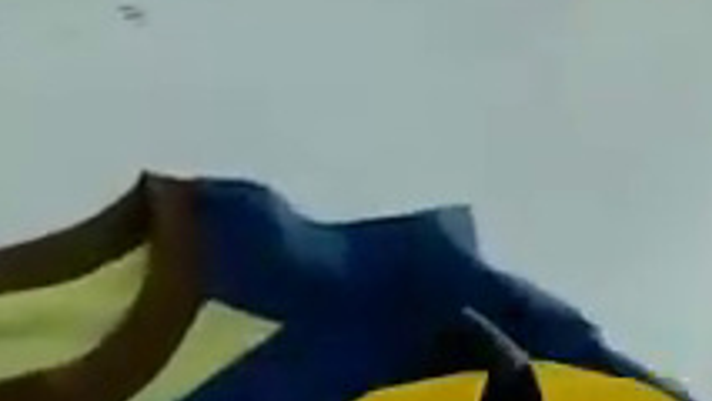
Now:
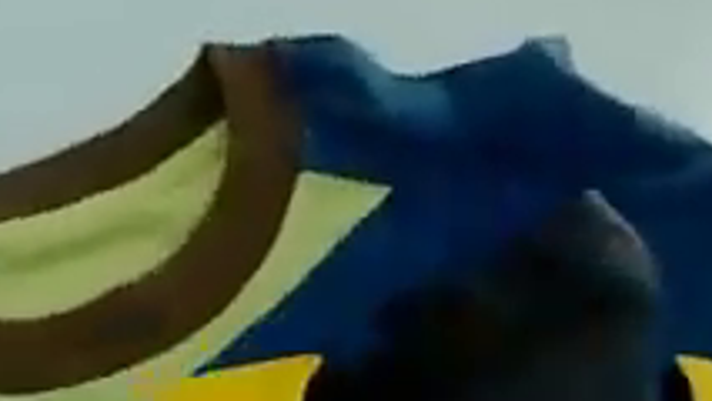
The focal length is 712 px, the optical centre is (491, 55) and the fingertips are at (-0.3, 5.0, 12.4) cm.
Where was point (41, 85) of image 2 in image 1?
[2, 180]
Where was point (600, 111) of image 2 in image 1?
[480, 283]
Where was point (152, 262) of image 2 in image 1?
[67, 356]
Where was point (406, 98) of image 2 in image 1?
[310, 246]
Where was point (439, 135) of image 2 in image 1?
[332, 284]
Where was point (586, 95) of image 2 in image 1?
[471, 266]
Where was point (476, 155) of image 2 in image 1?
[361, 306]
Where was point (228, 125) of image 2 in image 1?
[152, 248]
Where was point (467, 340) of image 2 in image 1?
out of view
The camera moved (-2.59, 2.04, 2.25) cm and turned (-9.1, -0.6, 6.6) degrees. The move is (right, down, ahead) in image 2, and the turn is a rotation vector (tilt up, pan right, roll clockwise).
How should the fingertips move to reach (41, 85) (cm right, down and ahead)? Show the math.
Same point in image 1: (2, 180)
Lens distortion: too large to triangulate
Depth ≈ 18.7 cm
Right of the camera ≈ -13.8 cm
Down from the camera ≈ 0.9 cm
From the fingertips = (right, down, depth) - fingertips = (-13.8, 0.9, 18.7) - (-0.3, 5.0, 12.4) = (-13.5, -4.1, 6.3) cm
Between the fingers? no
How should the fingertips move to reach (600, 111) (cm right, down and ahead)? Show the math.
Same point in image 1: (480, 283)
Lens distortion: small
With the camera's turn undone = (480, 283) rotated by (9.1, 0.6, -6.6) degrees = (507, 163)
Shift in x = 507 - 600 = -93 px
Pixels from centre = 507 - 491 = 16 px
Depth = (focal length × move right - pixels from centre × move ahead) / shift = (712 × (-2.59) - 16 × 2.25) / (-93) = (-1844.08 - 36) / (-93) = -1880.08 / (-93) = 20.2 cm
Right of the camera = (x - centre x) × depth / focal length = (600 - 491) × 20.2 / 712 = 3.1 cm
Down from the camera = (y - centre y) × depth / focal length = (111 - 55) × 20.2 / 712 = 1.6 cm
From the fingertips = (right, down, depth) - fingertips = (3.1, 1.6, 20.2) - (-0.3, 5.0, 12.4) = (3.4, -3.4, 7.8) cm
Between the fingers? no
